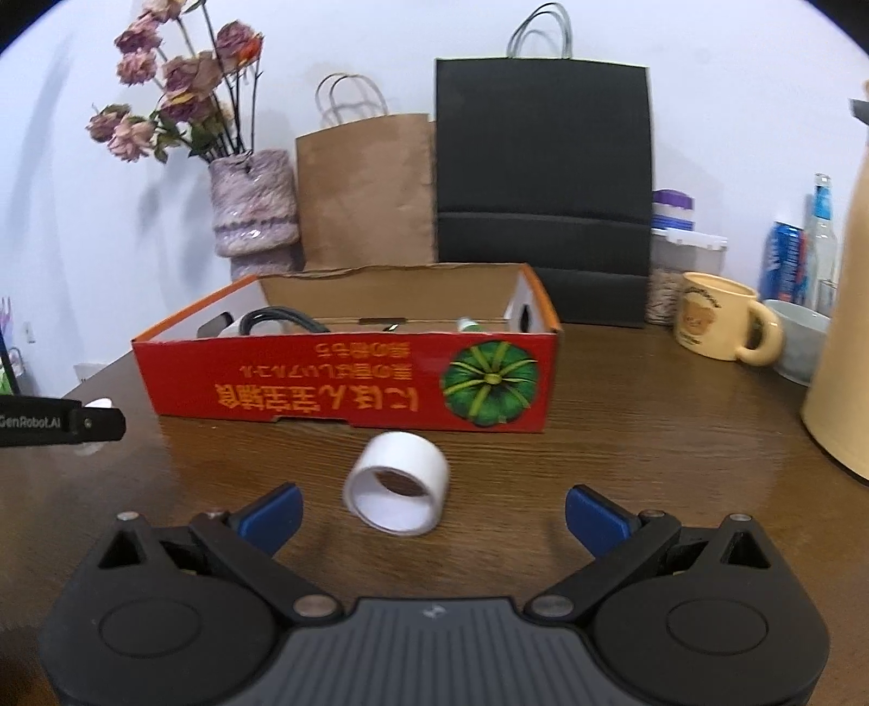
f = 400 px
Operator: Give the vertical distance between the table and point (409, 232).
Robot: 0.100 meters
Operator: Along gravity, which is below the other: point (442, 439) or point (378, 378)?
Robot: point (442, 439)
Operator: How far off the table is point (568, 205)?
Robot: 0.140 meters
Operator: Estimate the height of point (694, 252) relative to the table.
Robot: 0.101 meters
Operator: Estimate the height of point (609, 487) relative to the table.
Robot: 0.000 meters
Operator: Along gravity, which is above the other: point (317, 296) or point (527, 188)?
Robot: point (527, 188)
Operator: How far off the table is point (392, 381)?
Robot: 0.039 meters
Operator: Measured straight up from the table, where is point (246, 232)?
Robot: 0.126 meters
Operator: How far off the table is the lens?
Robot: 0.151 meters
